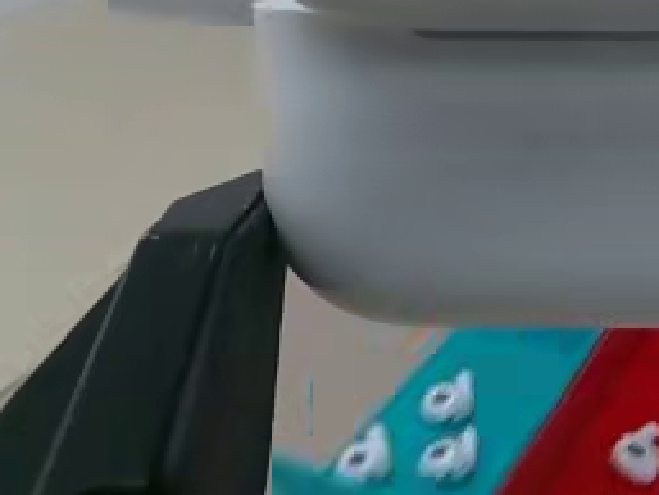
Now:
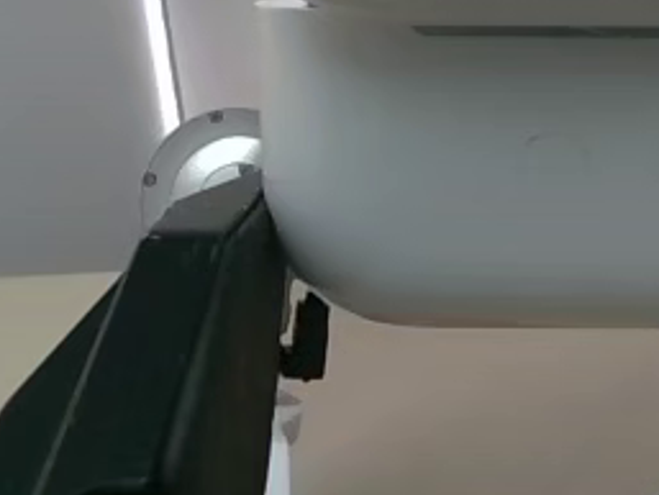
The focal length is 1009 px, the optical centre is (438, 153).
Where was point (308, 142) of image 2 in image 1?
moved
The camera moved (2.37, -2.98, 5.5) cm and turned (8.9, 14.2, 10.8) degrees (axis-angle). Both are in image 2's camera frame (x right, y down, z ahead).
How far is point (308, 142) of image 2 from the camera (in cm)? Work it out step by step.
Match in image 1: it moved, so can't triangulate
Depth by eye ≈ 8.7 cm
